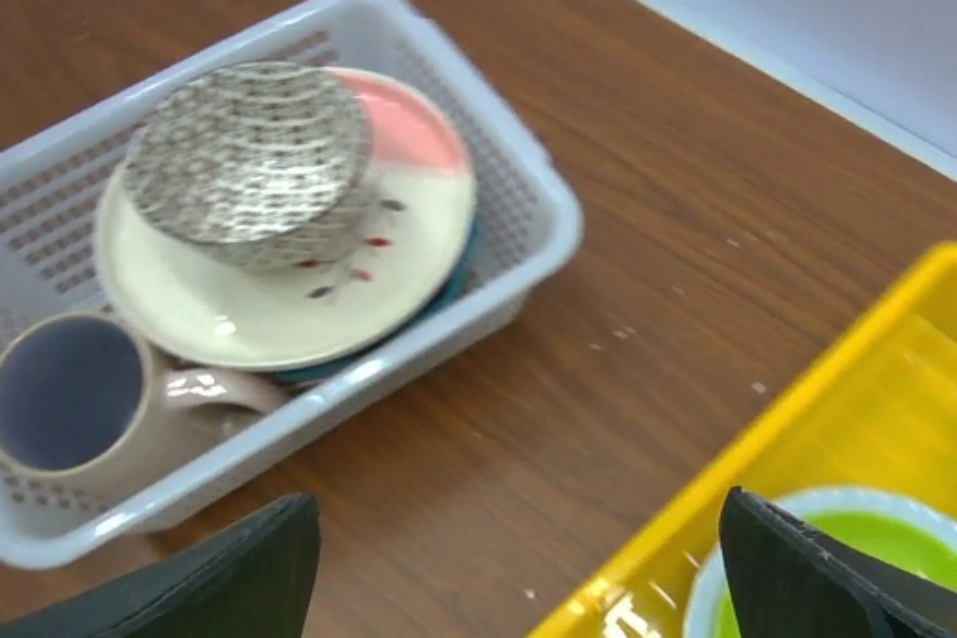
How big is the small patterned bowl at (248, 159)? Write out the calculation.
Physical span ~ 11.7 cm
Edge pixels: (126, 165), (366, 165)
Span in the image = 366 - 126 = 240 px
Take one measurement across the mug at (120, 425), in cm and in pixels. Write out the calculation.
Physical span ~ 8.0 cm
Edge pixels: (92, 495), (153, 348)
Span in the image = sqrt((153 - 92)**2 + (495 - 348)**2) = 159 px
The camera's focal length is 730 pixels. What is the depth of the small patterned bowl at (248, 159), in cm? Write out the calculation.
Distance = focal length * physical span / span in the image = 730 * 11.7 / 240 = 35.6 cm
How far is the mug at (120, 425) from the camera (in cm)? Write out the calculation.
Distance = focal length * physical span / span in the image = 730 * 8.0 / 159 = 36.7 cm
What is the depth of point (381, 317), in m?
0.375
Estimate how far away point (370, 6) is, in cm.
47.1
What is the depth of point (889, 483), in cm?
43.2
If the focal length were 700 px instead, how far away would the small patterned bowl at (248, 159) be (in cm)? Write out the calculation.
Distance = focal length * physical span / span in the image = 700 * 11.7 / 240 = 34.1 cm
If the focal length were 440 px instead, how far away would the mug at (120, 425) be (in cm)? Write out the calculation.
Distance = focal length * physical span / span in the image = 440 * 8.0 / 159 = 22.1 cm
